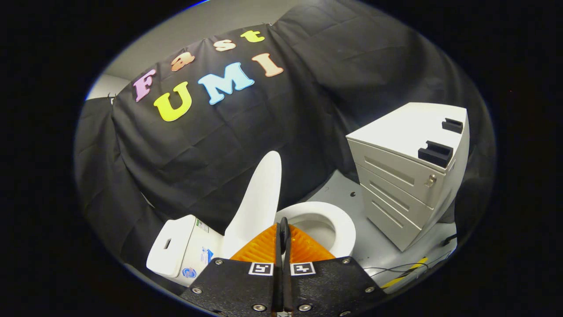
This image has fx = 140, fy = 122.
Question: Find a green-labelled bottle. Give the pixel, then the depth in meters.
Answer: This image doesn't seem to have a green-labelled bottle in it.

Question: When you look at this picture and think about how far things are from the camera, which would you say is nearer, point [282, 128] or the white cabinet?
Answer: Of point [282, 128] and the white cabinet, nearest the camera position is the white cabinet.

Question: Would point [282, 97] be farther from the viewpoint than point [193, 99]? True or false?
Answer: true

